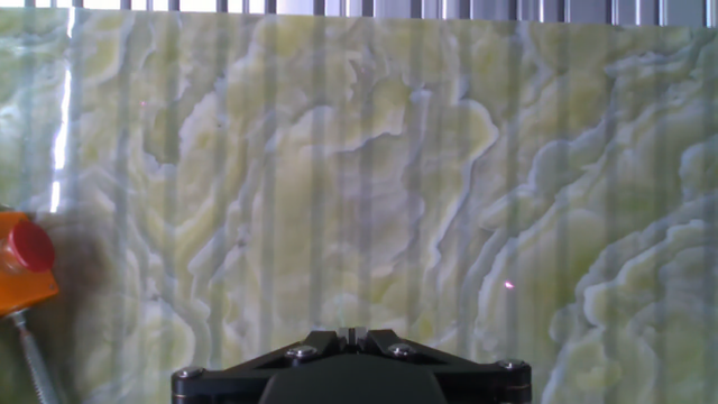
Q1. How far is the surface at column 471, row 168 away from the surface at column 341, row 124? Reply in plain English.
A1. The real-world distance between the surface at column 471, row 168 and the surface at column 341, row 124 is approximately 0.11 m.

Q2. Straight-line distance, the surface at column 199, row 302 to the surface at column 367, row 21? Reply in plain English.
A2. From the surface at column 199, row 302 to the surface at column 367, row 21 it is 0.26 m.

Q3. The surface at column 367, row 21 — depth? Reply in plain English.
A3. In this image, the depth of the surface at column 367, row 21 is roughly 0.40 m.

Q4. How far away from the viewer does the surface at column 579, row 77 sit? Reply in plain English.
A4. The estimated depth of the surface at column 579, row 77 from the camera is 0.40 m.

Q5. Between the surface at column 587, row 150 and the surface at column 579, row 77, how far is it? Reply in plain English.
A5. Going straight from the surface at column 579, row 77 to the surface at column 587, row 150 covers 0.06 m.

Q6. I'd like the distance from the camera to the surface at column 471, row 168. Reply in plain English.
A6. Along the camera's viewing axis, the surface at column 471, row 168 is 0.40 m out.

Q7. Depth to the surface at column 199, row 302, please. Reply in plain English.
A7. In camera coordinates, the surface at column 199, row 302 has a depth of 0.40 m.

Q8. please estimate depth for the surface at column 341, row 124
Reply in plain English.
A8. The depth of the surface at column 341, row 124 is 0.40 m.

